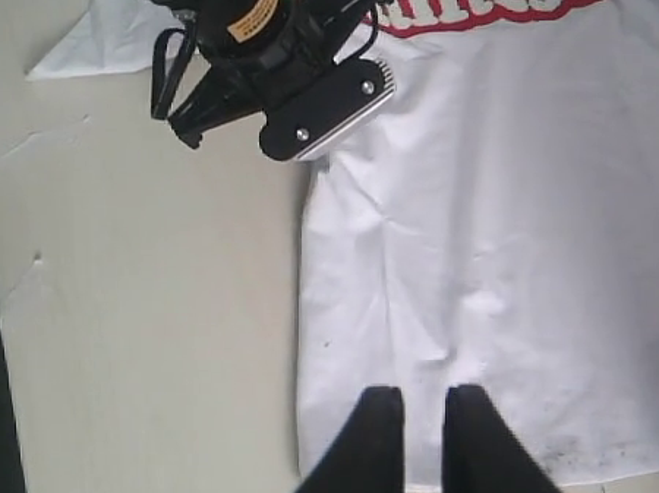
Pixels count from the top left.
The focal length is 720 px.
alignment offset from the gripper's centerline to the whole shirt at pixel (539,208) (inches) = 3.5 right; 3.4 down
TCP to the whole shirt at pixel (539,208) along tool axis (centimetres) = 38.9
